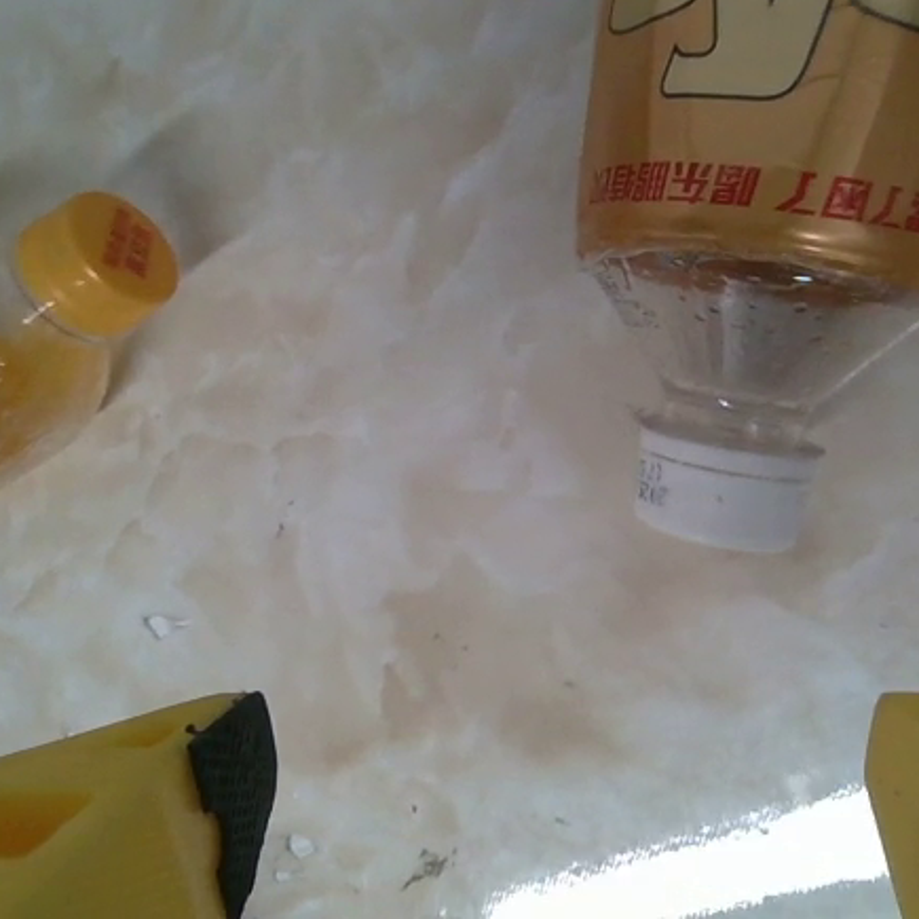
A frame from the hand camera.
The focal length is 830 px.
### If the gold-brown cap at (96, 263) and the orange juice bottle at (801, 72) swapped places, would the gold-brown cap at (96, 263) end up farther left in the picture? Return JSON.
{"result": "no"}

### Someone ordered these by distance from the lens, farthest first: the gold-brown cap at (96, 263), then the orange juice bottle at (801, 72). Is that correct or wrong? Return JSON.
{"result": "correct"}

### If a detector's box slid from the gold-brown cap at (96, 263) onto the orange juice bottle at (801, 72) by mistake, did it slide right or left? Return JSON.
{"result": "right"}

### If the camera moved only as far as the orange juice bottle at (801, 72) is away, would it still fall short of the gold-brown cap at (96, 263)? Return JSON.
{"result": "yes"}

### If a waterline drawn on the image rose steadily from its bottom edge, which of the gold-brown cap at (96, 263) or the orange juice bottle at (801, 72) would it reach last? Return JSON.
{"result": "the orange juice bottle"}

